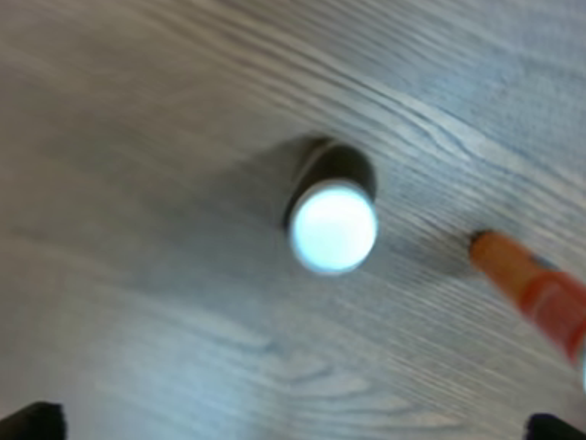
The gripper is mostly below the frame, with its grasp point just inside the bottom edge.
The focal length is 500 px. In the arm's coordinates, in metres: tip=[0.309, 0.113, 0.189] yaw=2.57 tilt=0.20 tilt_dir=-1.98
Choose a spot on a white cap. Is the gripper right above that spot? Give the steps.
White cap: at (331, 229)
Spot straight below the gripper: (301, 226)
Offset right in the image ≈ 0.012 m
Offset up in the image ≈ 0.022 m
Image right, in the arm's axes = (cos(yaw), sin(yaw)) = (cos(2.57), sin(2.57)) = (-0.841, 0.541)
Image up, in the arm's axes = (-sin(yaw), cos(yaw)) = (-0.541, -0.841)
Move = offset right * image right + offset up * image up = 0.012 * (-0.841, 0.541) + 0.022 * (-0.541, -0.841) = (-0.022, -0.012) m
New position = tip + move = (0.309, 0.113) + (-0.022, -0.012) = (0.287, 0.101) m
Distance to move = sqrt((-0.022)^2 + (-0.012)^2) = 0.025 m
Lined up (within 0.02 m)? 0.025 >= 0.02, so no
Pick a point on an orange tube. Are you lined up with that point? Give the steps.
Orange tube: at (559, 304)
Spot straight below the gripper: (301, 226)
Offset right in the image ≈ 0.102 m
Offset up in the image ≈ -0.008 m
Image right, in the arm's axes = (cos(yaw), sin(yaw)) = (cos(2.57), sin(2.57)) = (-0.841, 0.541)
Image up, in the arm's axes = (-sin(yaw), cos(yaw)) = (-0.541, -0.841)
Move = offset right * image right + offset up * image up = 0.102 * (-0.841, 0.541) + (-0.008) * (-0.541, -0.841) = (-0.081, 0.062) m
New position = tip + move = (0.309, 0.113) + (-0.081, 0.062) = (0.228, 0.175) m
Distance to move = sqrt((-0.081)^2 + 0.062^2) = 0.102 m
Lined up (within 0.02 m)? 0.102 >= 0.02, so no
